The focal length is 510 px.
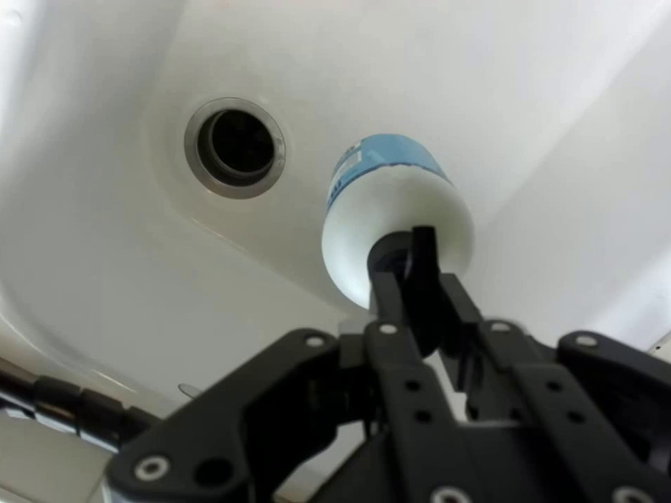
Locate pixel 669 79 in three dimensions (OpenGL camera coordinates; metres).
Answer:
(0.267, 0.138, -0.422)

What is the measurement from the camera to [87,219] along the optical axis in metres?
0.48

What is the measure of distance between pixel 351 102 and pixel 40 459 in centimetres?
41.6

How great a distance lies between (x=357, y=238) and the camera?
193mm

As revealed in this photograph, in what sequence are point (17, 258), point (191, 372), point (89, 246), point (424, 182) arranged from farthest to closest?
point (89, 246) > point (191, 372) > point (17, 258) > point (424, 182)

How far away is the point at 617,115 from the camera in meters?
0.46

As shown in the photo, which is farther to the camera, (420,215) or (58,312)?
(58,312)

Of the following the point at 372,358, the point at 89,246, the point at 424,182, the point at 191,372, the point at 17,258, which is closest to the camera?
the point at 372,358

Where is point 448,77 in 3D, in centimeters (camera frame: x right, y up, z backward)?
(11.0, 17.1, -50.8)

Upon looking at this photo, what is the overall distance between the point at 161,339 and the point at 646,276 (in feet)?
1.22

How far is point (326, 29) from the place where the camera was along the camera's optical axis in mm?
499

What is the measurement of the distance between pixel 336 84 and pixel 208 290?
9.91 inches

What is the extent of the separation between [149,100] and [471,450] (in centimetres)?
54.7

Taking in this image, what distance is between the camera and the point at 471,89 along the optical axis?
0.51 m

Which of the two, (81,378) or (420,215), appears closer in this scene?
(420,215)

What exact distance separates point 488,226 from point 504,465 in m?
0.51

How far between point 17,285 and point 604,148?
1.608ft

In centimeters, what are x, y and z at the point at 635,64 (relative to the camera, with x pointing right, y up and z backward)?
(26.9, 16.8, -47.1)

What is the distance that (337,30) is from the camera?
49.8 cm

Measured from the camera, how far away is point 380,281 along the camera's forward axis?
0.16 metres

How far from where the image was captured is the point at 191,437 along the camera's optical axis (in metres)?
0.09

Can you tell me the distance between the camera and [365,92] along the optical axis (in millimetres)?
524

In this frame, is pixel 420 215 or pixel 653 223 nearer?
pixel 420 215
